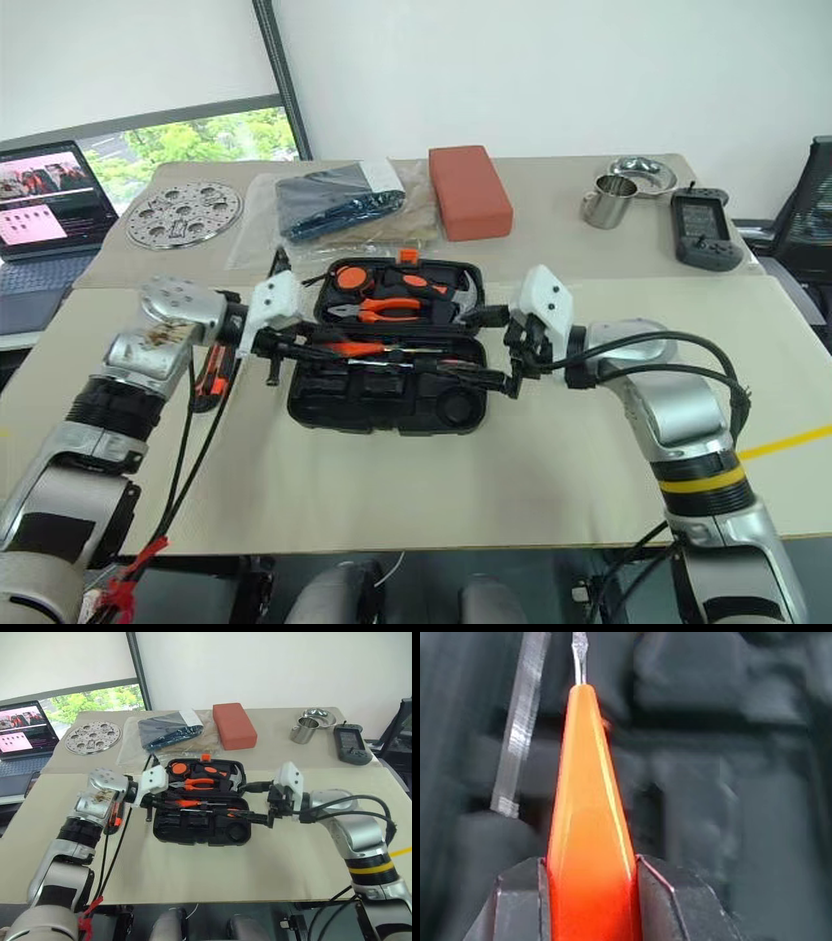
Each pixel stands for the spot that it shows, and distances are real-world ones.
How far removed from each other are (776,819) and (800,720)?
3.6 centimetres

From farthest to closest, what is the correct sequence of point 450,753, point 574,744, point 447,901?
point 450,753 → point 447,901 → point 574,744

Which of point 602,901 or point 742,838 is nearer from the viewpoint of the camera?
point 602,901

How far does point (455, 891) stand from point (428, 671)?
79mm

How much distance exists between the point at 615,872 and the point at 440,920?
6.7 centimetres

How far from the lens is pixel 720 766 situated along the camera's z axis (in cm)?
16.2

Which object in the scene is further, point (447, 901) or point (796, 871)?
point (796, 871)

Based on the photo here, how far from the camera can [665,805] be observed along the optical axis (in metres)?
0.15

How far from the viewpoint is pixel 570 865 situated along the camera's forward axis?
0.09 m

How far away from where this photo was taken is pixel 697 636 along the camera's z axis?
191 mm

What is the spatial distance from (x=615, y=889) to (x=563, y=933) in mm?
11

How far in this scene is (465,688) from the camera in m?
0.17

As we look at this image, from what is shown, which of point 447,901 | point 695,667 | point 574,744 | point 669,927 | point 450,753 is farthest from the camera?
point 695,667

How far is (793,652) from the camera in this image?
19.5 centimetres

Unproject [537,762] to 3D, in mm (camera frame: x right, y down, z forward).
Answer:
(-27, -7, 161)

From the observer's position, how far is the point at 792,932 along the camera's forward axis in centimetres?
14.9

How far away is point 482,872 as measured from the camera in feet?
0.45

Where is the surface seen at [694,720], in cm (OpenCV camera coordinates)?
(2.2, -2.1, 18.2)

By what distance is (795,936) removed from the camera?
0.15 metres

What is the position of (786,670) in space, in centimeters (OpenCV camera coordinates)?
(5.3, -3.8, 19.2)

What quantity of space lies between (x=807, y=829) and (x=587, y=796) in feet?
0.30

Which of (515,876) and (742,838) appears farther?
(742,838)
